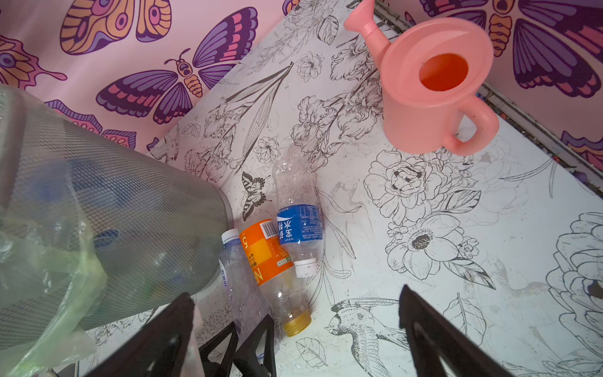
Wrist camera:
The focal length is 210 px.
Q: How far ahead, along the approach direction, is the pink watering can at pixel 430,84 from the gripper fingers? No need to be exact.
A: 18 centimeters more.
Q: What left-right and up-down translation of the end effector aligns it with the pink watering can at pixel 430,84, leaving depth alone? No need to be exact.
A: 14 centimeters to the right and 8 centimeters up should do it.
